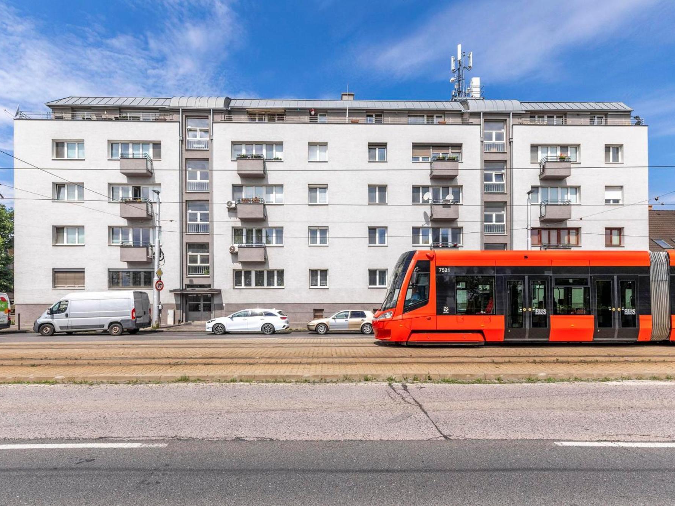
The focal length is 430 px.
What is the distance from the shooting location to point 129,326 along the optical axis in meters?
21.0

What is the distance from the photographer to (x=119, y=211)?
29138 mm

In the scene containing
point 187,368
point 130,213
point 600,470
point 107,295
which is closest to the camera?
point 600,470

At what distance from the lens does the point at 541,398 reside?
6.55 metres

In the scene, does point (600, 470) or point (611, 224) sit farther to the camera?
point (611, 224)

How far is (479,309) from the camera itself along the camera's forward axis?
12191mm

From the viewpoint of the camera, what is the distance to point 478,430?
17.0ft

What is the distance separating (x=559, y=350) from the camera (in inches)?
442

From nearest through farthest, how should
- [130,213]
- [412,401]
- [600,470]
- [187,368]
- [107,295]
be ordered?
[600,470]
[412,401]
[187,368]
[107,295]
[130,213]

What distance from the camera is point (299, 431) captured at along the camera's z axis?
511cm

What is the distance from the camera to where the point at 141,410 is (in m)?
5.86

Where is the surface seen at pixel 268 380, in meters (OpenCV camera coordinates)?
(-1.22, 2.26, 7.58)

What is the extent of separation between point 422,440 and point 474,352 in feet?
21.6

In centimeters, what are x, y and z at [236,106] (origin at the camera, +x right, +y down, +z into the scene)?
(-762, -1103, 3206)

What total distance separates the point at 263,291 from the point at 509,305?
65.5 ft

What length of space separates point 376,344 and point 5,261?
4764 cm

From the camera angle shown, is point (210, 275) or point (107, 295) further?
point (210, 275)

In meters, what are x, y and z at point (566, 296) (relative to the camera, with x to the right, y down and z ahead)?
(6.54, 1.23, 12.26)

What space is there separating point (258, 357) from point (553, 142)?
94.0 ft

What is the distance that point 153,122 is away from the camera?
29610 millimetres

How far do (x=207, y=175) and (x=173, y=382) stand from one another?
2463cm

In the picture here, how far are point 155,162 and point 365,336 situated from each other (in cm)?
2069

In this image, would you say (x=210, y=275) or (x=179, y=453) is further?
(x=210, y=275)
